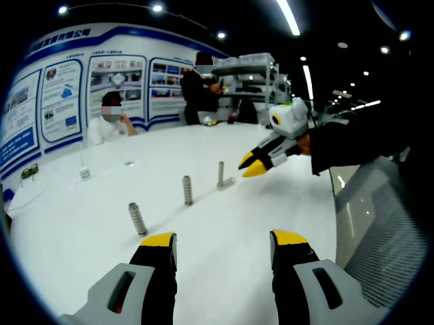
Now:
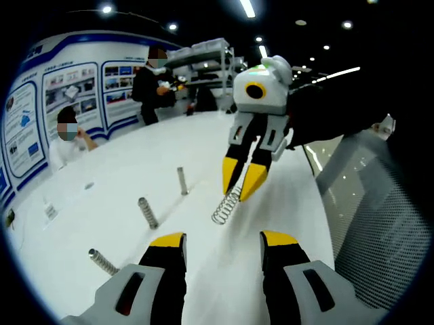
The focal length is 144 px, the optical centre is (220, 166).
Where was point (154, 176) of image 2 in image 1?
[194, 167]
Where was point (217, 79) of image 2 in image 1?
[260, 93]
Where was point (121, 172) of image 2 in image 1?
[163, 158]
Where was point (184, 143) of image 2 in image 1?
[223, 147]
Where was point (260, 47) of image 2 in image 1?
[304, 67]
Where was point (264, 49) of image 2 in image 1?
[307, 69]
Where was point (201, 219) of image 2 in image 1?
[230, 206]
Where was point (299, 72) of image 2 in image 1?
[339, 97]
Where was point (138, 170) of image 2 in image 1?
[179, 160]
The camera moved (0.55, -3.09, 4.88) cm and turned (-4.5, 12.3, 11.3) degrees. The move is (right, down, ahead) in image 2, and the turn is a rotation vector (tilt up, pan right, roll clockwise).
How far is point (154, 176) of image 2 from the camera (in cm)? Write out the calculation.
In image 1: (194, 167)
Lens distortion: too large to triangulate
Depth ≈ 34.9 cm
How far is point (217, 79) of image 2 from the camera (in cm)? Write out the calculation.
In image 1: (260, 93)
Lens distortion: too large to triangulate
Depth ≈ 202.2 cm
